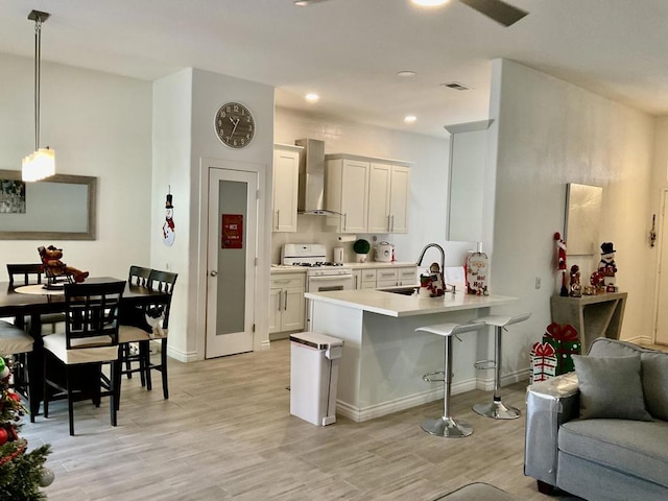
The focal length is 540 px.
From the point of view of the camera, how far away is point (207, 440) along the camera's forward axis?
350 centimetres

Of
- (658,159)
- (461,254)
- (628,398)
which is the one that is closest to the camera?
(628,398)

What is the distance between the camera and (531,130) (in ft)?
16.5

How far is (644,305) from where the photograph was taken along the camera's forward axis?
7082 millimetres

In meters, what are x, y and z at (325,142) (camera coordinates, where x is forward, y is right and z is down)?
(7.43, -0.12, -1.48)

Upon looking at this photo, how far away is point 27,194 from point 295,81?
280 cm

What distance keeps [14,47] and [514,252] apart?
4.76 metres

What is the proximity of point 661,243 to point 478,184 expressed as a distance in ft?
11.9

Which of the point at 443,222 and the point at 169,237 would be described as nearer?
the point at 169,237

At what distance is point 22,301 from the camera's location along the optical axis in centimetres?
362

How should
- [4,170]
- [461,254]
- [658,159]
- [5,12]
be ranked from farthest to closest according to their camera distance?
1. [461,254]
2. [658,159]
3. [4,170]
4. [5,12]

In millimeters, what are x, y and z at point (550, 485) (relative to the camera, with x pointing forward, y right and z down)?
(2932, 1168, 1269)

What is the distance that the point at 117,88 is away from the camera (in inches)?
220

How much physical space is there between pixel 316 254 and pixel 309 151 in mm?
1337

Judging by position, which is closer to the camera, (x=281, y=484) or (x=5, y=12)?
(x=281, y=484)

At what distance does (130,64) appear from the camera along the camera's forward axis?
5.15 metres

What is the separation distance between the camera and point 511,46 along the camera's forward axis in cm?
430

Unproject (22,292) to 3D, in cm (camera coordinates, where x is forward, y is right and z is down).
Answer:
(400, -229, 31)

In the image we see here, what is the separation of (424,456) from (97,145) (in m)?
4.30

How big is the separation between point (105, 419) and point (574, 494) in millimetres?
3013

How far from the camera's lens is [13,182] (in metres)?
4.97

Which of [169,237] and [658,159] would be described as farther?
[658,159]

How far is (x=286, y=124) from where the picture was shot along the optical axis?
7.04 meters
